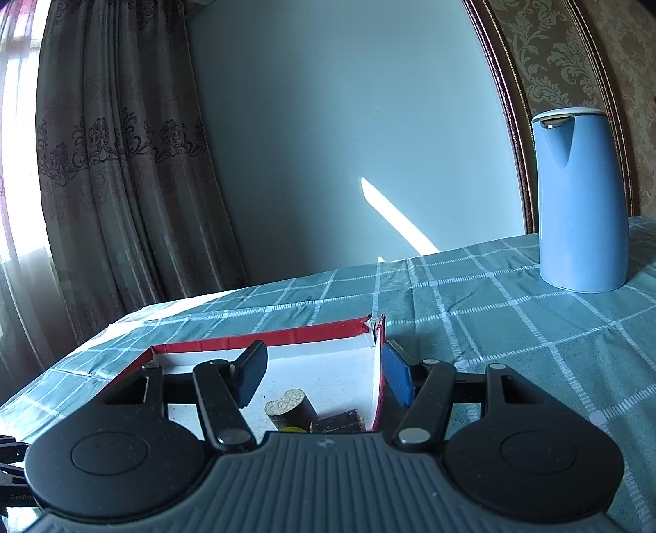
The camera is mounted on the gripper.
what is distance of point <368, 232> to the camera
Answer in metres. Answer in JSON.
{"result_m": 1.127}

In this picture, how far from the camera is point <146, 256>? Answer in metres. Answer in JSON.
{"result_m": 1.005}

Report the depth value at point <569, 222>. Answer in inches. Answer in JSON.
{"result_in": 11.2}

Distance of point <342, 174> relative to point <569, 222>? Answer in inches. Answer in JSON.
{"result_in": 35.2}

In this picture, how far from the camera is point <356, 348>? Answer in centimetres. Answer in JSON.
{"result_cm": 32.1}

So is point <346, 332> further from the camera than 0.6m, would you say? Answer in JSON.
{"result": false}

